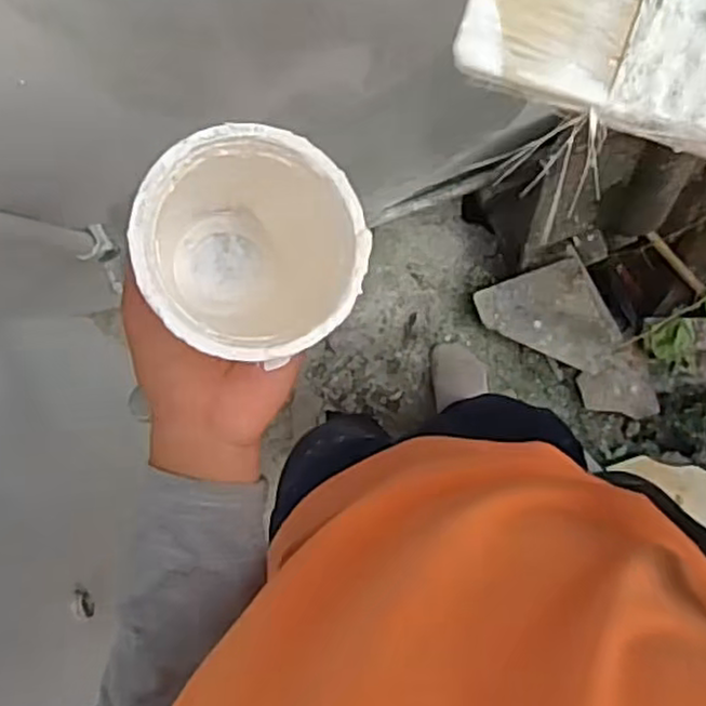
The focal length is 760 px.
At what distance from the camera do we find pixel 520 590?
308mm

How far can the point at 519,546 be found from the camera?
0.349 meters

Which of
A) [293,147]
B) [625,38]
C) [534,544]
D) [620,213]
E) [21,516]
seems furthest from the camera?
[620,213]

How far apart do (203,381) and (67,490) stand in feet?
2.192

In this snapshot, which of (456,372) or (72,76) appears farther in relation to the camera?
(456,372)

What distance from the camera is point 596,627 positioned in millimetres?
280

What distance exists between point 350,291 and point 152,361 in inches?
4.80

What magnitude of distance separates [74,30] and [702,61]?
0.981ft

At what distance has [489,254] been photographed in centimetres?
142.7

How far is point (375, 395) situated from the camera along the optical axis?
55.69 inches

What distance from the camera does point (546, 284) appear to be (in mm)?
1312

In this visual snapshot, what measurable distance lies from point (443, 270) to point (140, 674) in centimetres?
109.1

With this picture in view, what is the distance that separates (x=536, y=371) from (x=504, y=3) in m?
1.237

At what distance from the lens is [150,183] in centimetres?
28.1

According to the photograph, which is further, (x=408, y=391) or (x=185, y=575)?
(x=408, y=391)

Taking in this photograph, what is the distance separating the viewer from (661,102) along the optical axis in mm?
224

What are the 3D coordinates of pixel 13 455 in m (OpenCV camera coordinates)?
(-0.398, 0.120, 0.892)

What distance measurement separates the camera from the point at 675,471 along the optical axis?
1260 mm

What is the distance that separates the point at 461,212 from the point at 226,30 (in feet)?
3.308

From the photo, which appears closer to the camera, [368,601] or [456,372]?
[368,601]

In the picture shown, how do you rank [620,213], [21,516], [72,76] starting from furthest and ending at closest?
1. [620,213]
2. [21,516]
3. [72,76]

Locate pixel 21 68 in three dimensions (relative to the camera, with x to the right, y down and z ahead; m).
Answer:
(-0.174, -0.149, 0.398)

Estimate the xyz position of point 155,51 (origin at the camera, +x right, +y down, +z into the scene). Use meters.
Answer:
(-0.111, -0.170, 0.427)
